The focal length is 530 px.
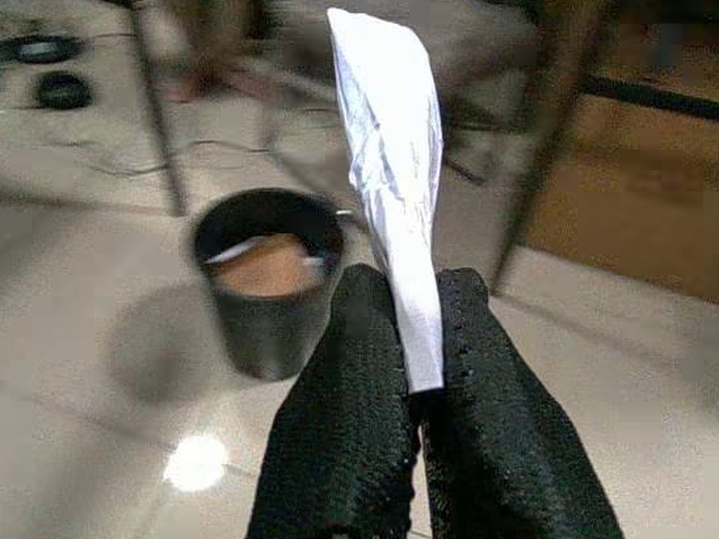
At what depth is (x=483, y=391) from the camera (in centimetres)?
6.2

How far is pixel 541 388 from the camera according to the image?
2.60 inches

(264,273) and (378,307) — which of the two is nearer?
(378,307)

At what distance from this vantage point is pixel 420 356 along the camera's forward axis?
0.069 meters

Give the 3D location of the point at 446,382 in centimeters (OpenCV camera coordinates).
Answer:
(1.1, 1.4, 6.8)

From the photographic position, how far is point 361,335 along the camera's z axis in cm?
6.8

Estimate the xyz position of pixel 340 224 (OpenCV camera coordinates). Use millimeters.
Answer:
(-32, -74, 879)

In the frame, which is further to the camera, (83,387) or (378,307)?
(83,387)

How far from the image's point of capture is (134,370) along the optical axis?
3.083ft

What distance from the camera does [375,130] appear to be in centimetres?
9.8

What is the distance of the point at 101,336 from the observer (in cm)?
97.9

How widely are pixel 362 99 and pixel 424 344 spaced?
0.055 metres

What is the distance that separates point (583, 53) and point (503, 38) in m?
0.281

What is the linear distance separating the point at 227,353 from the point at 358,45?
87.4 cm

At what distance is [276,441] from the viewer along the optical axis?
0.064 metres

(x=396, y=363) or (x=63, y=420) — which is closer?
(x=396, y=363)

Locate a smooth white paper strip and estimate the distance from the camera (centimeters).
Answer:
(394,163), 9.3 centimeters

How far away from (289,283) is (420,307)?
2.834ft
